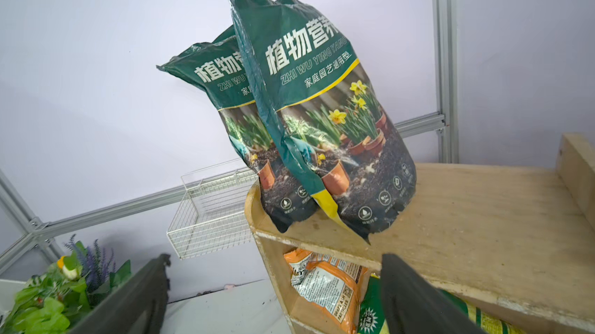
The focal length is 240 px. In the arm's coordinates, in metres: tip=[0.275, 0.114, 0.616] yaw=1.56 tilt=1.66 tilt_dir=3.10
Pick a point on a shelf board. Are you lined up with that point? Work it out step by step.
Shelf board: pixel (493, 231)
Spot straight below the gripper: below the picture
Gap right in the picture ~ 0.205 m
Gap up in the picture ~ 0.143 m
Picture right, in the arm's axes = (cos(yaw), sin(yaw)) = (cos(1.56), sin(1.56)) = (0.011, 1.000)
Picture up, in the arm's axes = (-sin(yaw), cos(yaw)) = (-1.000, 0.011)
Move = gap right * picture right + gap up * picture up = 0.205 * (0.011, 1.000) + 0.143 * (-1.000, 0.011) = (-0.141, 0.207) m
Goal = tip + move = (0.275, 0.114) + (-0.141, 0.207) = (0.134, 0.321) m
Distance to move = sqrt((-0.141)**2 + 0.207**2) = 0.250 m
Lined up (within 0.02 m)? 0.250 >= 0.02, so no
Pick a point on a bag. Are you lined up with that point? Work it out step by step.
Bag: pixel (338, 141)
Spot straight below the gripper: below the picture
Gap right in the picture ~ 0.069 m
Gap up in the picture ~ 0.196 m
Picture right, in the arm's axes = (cos(yaw), sin(yaw)) = (cos(1.56), sin(1.56)) = (0.011, 1.000)
Picture up, in the arm's axes = (-sin(yaw), cos(yaw)) = (-1.000, 0.011)
Move = gap right * picture right + gap up * picture up = 0.069 * (0.011, 1.000) + 0.196 * (-1.000, 0.011) = (-0.195, 0.071) m
Goal = tip + move = (0.275, 0.114) + (-0.195, 0.071) = (0.080, 0.185) m
Distance to move = sqrt((-0.195)**2 + 0.071**2) = 0.208 m
Lined up (within 0.02 m)? 0.208 >= 0.02, so no
